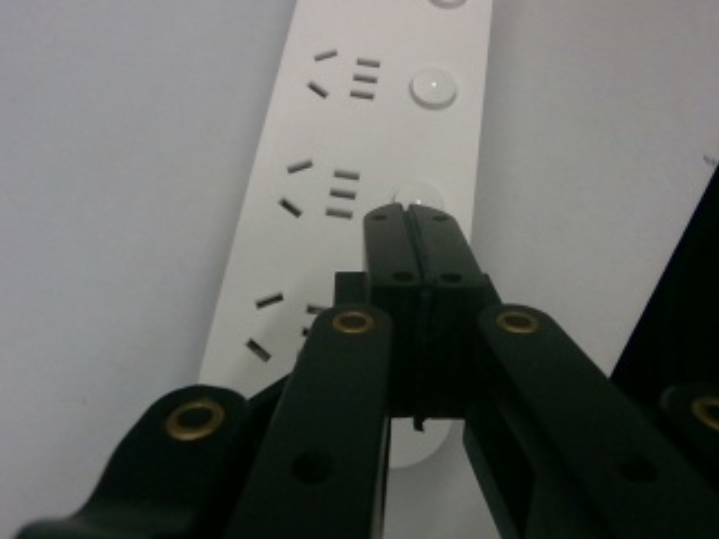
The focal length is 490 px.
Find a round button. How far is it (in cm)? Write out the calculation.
Location: (432, 84)
Opposite edges: (412, 89), (454, 89)
Size in pixels = 454 - 412 = 42 px
Real size ≈ 1.4 cm
Depth = focal length × real size / size in pixels = 490 × 1.4 / 42 = 16.3 cm
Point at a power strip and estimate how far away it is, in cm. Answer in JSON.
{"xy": [369, 142], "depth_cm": 15.4}
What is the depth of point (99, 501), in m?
0.049
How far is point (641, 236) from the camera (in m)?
0.179
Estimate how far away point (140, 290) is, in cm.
16.7
